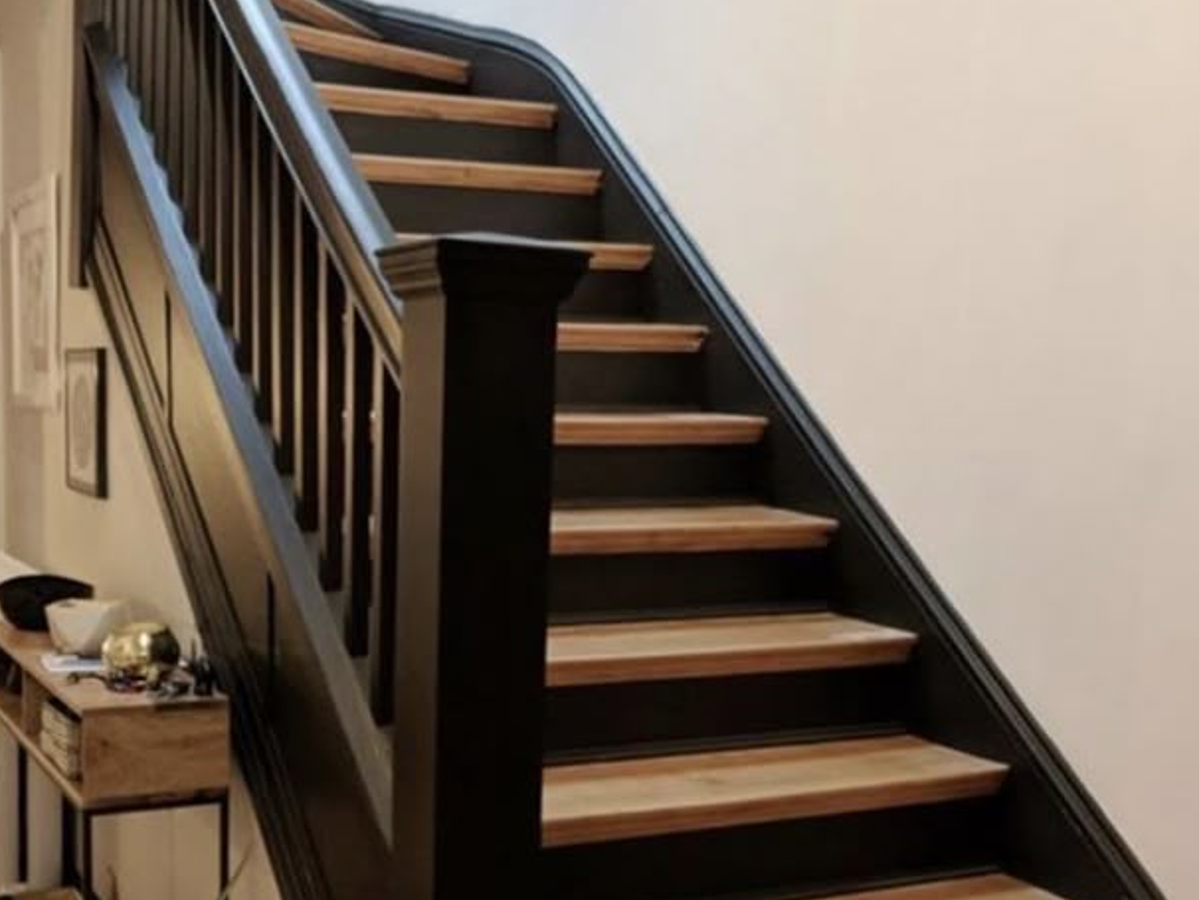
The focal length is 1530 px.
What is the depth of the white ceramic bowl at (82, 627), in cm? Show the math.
Edge pixels: (46, 617), (128, 617)
Real size ≈ 15.5 cm
Size in the image = 128 - 46 = 82 px
Distance from the camera = focal length × real size / size in the image = 1530 × 15.5 / 82 = 289.2 cm
